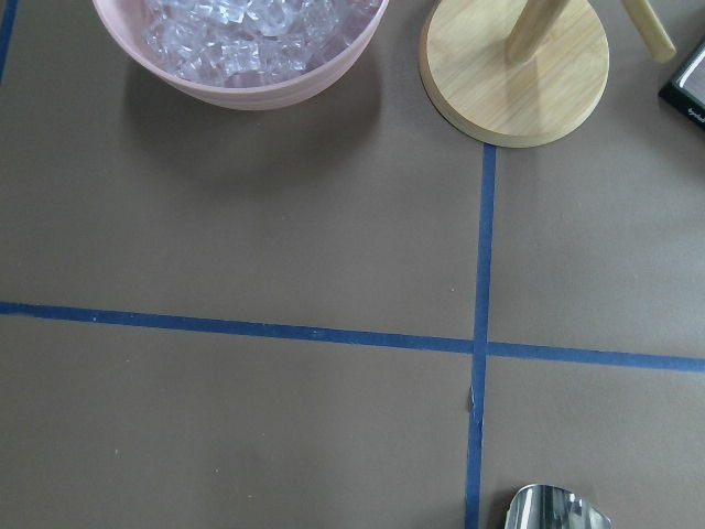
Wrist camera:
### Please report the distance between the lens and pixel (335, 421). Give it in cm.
36.9 cm.

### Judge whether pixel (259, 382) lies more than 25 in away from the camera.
Nope.

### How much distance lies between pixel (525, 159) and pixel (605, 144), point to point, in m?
0.065 m.

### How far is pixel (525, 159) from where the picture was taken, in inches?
15.7 in.

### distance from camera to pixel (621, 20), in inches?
16.4 in.

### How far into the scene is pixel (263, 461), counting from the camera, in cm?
36.5 cm.

